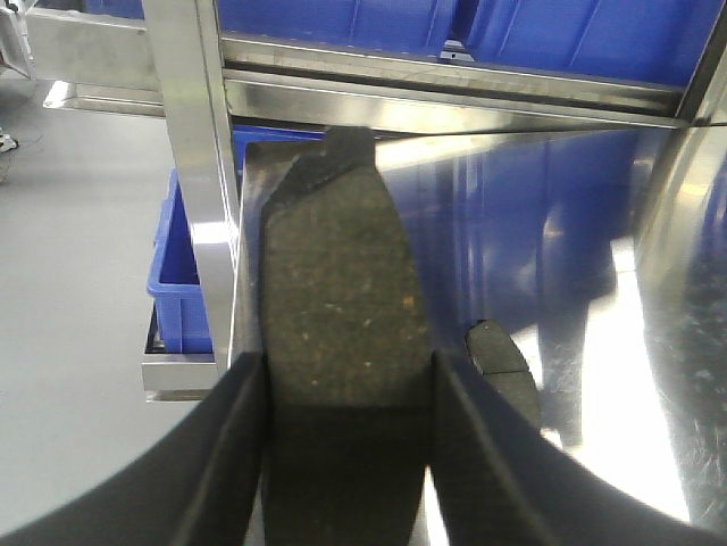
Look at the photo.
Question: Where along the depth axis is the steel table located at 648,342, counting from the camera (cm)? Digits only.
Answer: 41.0

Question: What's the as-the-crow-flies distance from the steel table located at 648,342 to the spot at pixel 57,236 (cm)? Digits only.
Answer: 176.6

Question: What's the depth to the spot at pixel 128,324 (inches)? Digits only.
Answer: 58.6

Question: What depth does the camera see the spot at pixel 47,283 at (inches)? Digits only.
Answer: 63.0

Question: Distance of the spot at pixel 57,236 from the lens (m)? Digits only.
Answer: 1.765

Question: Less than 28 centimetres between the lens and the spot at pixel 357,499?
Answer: yes

